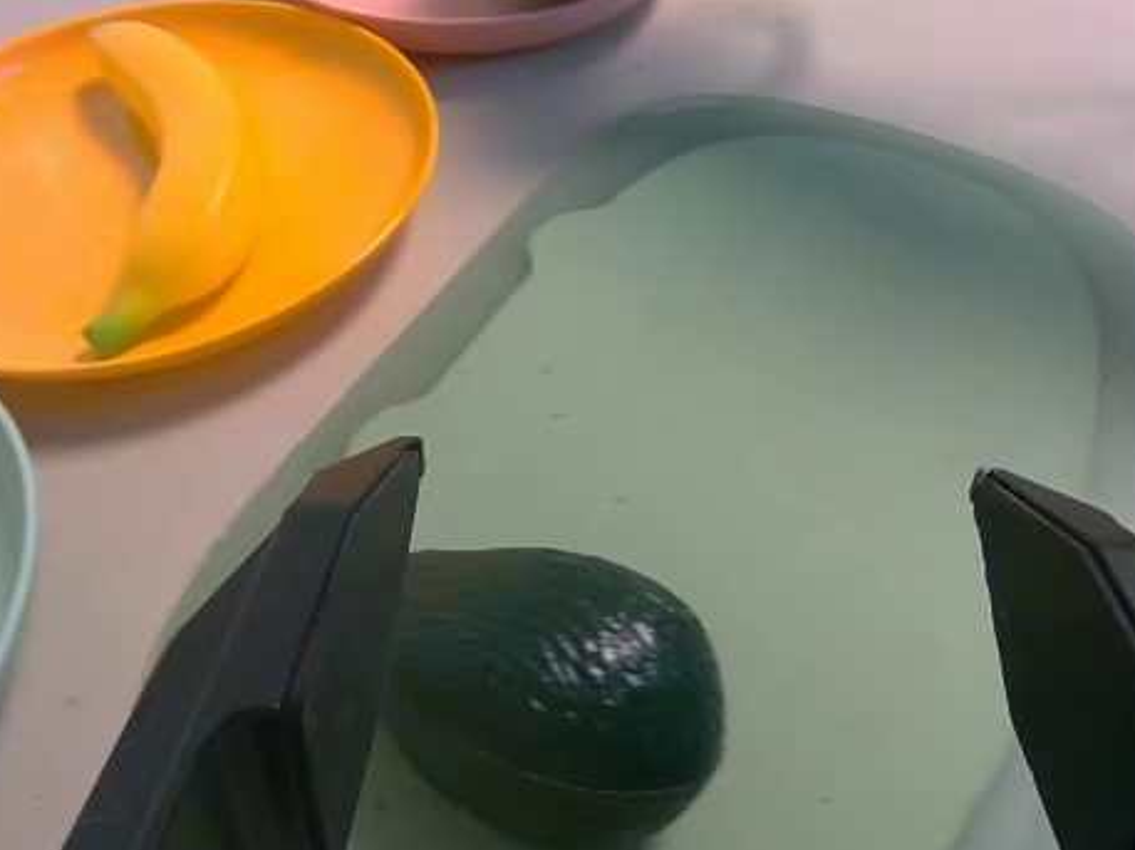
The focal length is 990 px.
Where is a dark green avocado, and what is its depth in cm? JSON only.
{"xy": [553, 700], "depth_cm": 17.9}
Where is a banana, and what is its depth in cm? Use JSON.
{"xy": [201, 216], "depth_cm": 31.8}
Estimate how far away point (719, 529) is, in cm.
27.0
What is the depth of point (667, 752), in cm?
18.2
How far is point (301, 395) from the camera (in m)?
0.303
